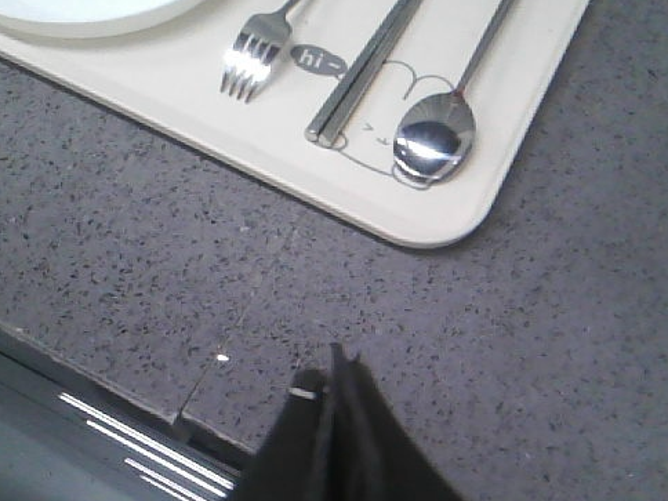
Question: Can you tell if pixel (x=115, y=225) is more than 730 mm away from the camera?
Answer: No

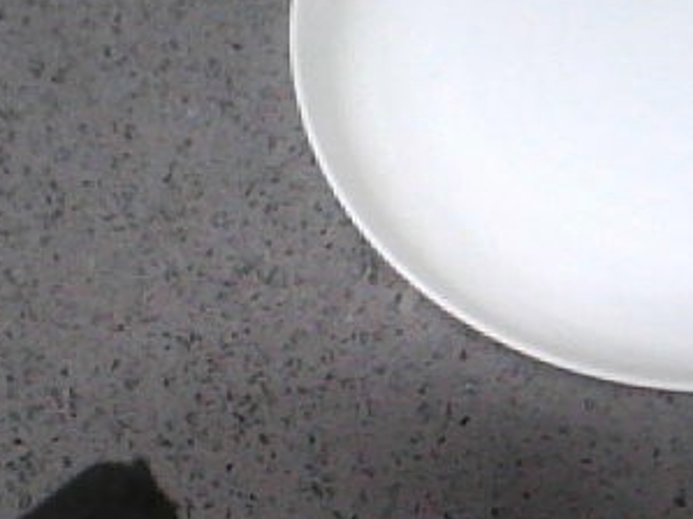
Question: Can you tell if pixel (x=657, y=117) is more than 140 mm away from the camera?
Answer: Yes

